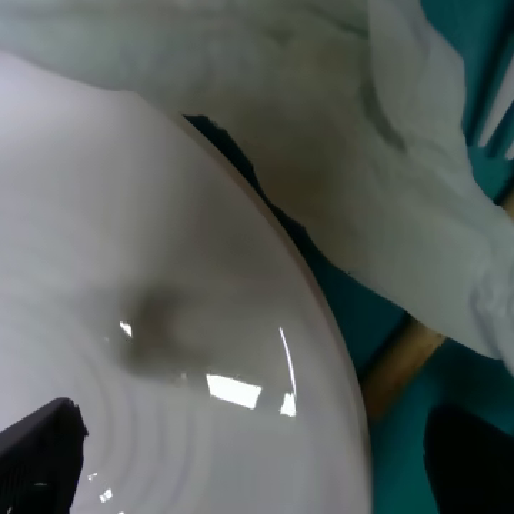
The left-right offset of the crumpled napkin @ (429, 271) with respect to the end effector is 3.0 centimetres to the right.
